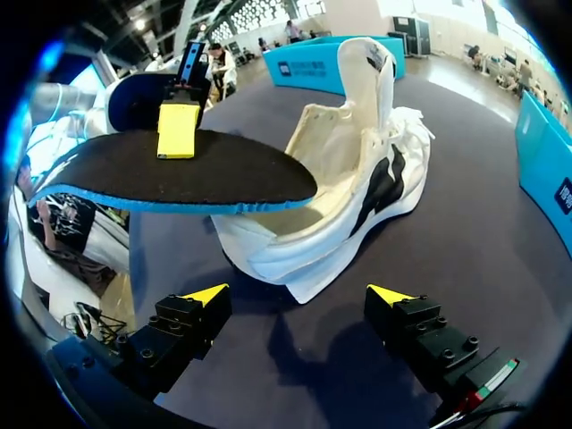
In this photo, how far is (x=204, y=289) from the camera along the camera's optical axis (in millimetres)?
208

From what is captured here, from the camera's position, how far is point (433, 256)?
15.7 centimetres

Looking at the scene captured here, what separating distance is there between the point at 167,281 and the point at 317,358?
0.24 metres

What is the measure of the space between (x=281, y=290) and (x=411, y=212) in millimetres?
169

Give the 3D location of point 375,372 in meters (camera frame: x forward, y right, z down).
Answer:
(0.118, 0.070, 0.138)

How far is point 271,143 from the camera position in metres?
0.33

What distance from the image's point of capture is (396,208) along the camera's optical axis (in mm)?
177

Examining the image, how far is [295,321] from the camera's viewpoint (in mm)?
165

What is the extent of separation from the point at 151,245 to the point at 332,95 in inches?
21.11

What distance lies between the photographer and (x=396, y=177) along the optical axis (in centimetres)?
15.3

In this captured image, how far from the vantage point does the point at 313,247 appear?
4.69 inches

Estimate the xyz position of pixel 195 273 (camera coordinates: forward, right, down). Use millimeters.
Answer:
(223, -142, 74)

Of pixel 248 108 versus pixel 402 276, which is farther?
pixel 248 108

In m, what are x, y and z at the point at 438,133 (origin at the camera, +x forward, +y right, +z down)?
(0.245, 0.253, -0.156)

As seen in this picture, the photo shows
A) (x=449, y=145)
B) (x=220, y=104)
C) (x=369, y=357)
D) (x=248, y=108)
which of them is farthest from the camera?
(x=220, y=104)

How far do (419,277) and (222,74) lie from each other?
8.577 ft

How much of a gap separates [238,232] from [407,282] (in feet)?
0.52

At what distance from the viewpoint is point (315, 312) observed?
0.17 meters

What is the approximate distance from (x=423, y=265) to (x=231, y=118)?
1.917ft

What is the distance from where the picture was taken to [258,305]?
0.18 meters

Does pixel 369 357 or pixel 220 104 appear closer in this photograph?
pixel 369 357

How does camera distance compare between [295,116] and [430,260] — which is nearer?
[430,260]

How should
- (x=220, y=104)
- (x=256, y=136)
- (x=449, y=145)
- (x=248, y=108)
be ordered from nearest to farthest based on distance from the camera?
(x=449, y=145) < (x=256, y=136) < (x=248, y=108) < (x=220, y=104)
